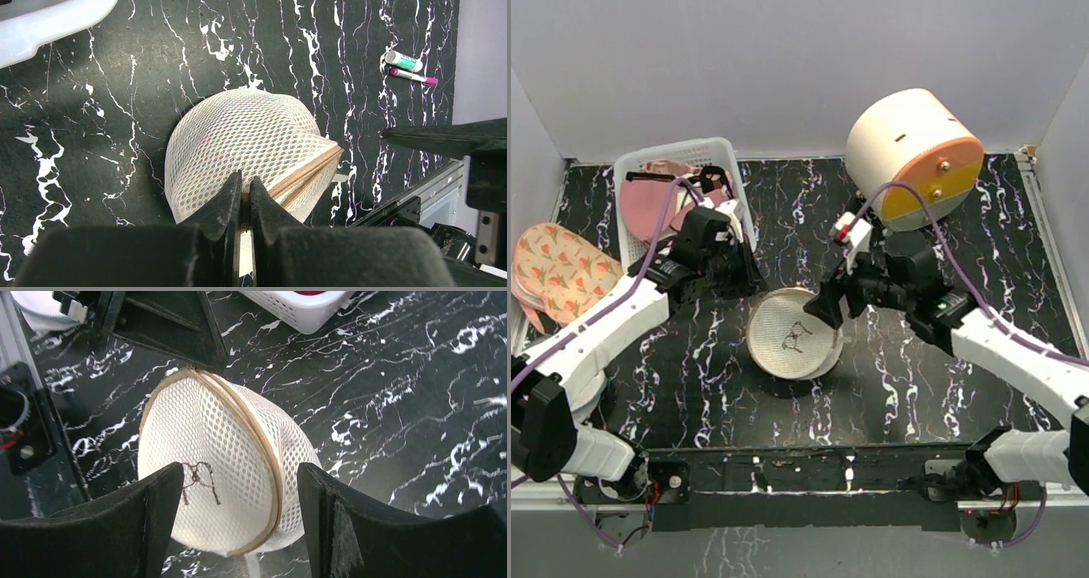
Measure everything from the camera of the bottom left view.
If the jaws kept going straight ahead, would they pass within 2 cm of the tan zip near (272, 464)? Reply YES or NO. NO.
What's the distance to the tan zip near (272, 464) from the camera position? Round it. About 18 cm.
